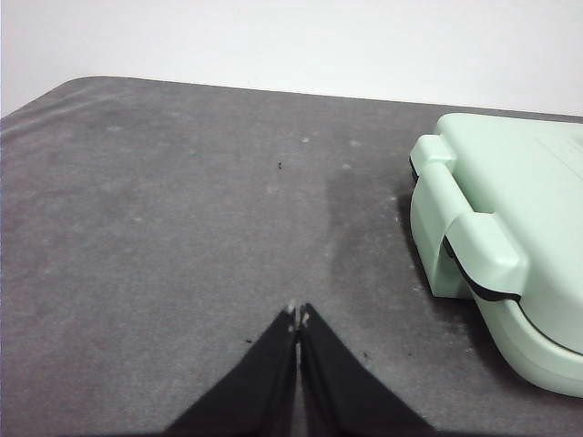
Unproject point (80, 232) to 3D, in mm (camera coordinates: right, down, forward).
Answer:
(-178, 11, 339)

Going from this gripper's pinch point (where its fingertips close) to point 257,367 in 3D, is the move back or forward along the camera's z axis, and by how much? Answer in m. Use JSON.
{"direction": "back", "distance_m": 0.038}

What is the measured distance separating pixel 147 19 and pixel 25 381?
581 millimetres

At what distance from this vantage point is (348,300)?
29.6 cm

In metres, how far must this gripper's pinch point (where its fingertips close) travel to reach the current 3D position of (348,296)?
0.181

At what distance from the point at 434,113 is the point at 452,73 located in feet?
0.265

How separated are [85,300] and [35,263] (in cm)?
6.1

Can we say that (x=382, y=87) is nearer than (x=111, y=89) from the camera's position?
No

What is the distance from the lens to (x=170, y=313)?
27.3cm

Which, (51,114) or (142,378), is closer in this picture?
(142,378)

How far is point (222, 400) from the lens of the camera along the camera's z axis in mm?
74

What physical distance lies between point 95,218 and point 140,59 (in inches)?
16.45

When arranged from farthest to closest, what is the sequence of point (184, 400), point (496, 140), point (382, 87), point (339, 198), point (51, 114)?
1. point (382, 87)
2. point (51, 114)
3. point (339, 198)
4. point (496, 140)
5. point (184, 400)

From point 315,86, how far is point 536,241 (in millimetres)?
535

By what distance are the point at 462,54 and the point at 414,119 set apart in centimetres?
14.5

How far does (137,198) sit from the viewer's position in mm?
386

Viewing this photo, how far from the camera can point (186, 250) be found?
32.8 centimetres

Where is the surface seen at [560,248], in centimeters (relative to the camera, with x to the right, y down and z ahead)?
(13.5, 1.5, 21.4)

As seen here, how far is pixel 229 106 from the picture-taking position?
61.7 cm

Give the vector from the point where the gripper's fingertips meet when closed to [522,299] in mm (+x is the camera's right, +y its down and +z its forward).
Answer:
(116, 13, 95)

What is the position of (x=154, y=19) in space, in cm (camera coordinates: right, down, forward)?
(-22.2, -30.8, 64.2)

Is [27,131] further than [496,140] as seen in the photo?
Yes

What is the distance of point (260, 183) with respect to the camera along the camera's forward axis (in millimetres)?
428

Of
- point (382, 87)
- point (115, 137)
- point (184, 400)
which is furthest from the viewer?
point (382, 87)

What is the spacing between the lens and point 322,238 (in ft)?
1.167

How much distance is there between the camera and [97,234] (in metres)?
0.338

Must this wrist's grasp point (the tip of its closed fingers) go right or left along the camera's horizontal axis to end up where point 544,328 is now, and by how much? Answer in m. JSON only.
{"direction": "right", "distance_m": 0.120}
